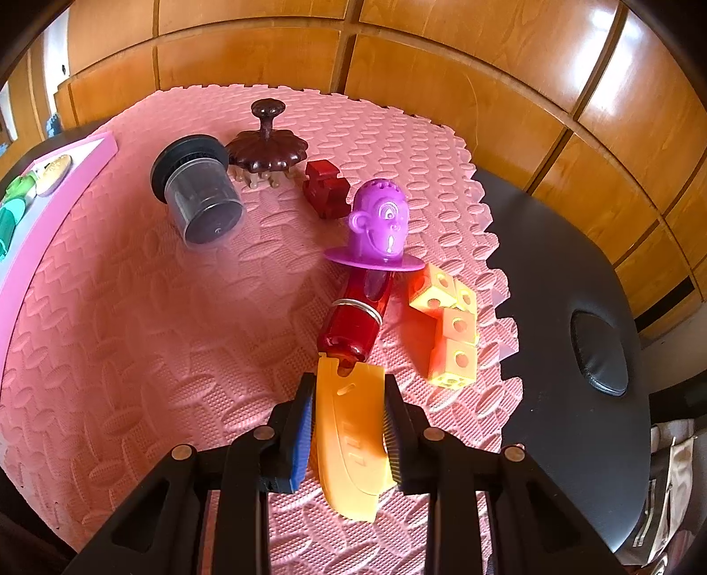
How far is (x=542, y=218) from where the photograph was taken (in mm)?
351

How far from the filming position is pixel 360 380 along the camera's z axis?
0.11 metres

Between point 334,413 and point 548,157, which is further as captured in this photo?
point 548,157

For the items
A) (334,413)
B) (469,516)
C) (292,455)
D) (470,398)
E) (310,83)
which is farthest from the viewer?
(310,83)

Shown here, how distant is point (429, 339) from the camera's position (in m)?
0.16

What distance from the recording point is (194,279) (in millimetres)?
145

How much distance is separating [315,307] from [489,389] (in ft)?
0.39

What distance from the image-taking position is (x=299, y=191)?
206 millimetres

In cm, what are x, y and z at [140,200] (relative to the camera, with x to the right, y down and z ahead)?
(-17.9, -7.9, 17.1)

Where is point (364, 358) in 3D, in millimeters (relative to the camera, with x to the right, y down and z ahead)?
(5, 32, 122)

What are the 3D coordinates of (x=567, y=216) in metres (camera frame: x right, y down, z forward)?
(0.455, -0.163, 0.438)

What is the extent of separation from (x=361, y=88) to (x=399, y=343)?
417 mm

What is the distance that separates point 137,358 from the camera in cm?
11.1

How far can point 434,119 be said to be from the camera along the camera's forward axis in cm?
38.3

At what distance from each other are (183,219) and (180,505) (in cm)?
13.9

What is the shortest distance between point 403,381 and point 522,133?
469mm

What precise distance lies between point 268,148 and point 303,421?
0.18 meters

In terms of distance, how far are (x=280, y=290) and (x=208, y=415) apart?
0.262ft

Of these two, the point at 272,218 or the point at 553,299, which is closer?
the point at 272,218

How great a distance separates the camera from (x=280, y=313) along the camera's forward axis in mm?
146

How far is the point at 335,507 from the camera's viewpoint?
0.264 ft

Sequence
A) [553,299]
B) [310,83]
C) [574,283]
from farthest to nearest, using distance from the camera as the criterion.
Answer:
[310,83], [574,283], [553,299]
